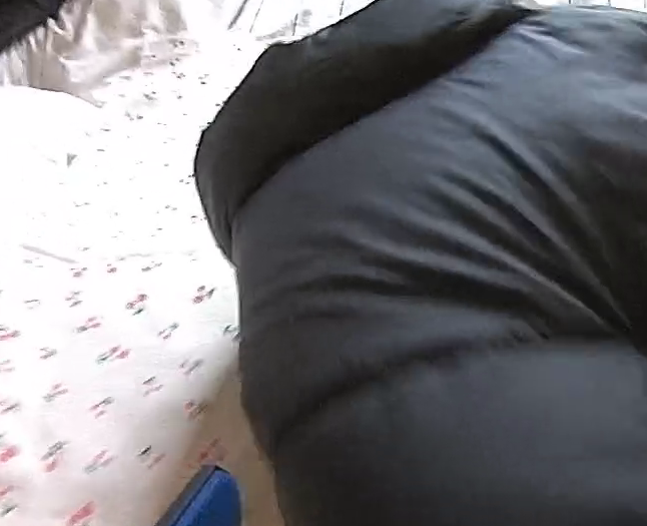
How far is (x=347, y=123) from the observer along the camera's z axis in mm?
230

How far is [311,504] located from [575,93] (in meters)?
0.146

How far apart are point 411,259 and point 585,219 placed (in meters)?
0.049

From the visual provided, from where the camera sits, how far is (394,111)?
213 mm

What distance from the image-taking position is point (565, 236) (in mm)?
155

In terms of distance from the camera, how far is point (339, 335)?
0.511ft

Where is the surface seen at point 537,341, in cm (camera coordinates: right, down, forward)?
(4.8, 1.8, 13.3)

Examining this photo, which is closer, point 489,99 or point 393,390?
point 393,390

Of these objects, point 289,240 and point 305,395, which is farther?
point 289,240

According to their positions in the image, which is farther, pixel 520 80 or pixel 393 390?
pixel 520 80

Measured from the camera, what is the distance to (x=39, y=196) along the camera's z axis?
1.603 ft

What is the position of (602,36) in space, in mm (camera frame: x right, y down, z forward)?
(100, -88, 205)

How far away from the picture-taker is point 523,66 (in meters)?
0.201

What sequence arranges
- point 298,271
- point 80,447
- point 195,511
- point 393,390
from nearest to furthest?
point 195,511 < point 393,390 < point 298,271 < point 80,447

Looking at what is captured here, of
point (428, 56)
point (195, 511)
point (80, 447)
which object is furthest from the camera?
point (80, 447)

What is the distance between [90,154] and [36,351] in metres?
0.259

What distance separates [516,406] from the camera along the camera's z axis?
0.120 meters

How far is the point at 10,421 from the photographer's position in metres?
0.316

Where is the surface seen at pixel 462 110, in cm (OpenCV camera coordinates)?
(4.4, -5.0, 19.4)

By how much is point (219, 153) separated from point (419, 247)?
142 millimetres

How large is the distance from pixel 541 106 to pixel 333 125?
0.273 feet

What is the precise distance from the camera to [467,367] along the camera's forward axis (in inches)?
5.20

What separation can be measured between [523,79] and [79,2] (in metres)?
0.722
